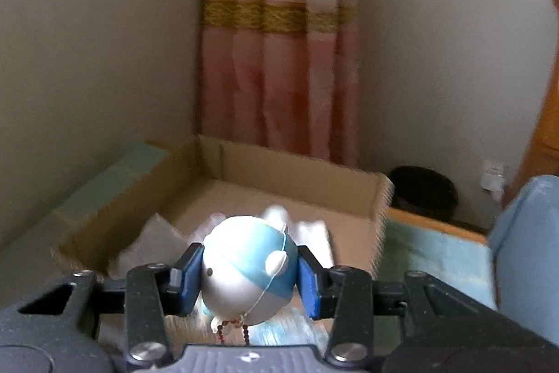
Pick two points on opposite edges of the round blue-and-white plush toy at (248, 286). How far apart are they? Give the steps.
Actual size ≈ 4.2 cm
Edges: (246, 326), (252, 216)
Size in the image = √((252 − 246)² + (326 − 216)²) = 110 px
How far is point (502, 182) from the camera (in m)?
0.93
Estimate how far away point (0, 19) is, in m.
0.29
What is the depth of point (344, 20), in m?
0.70
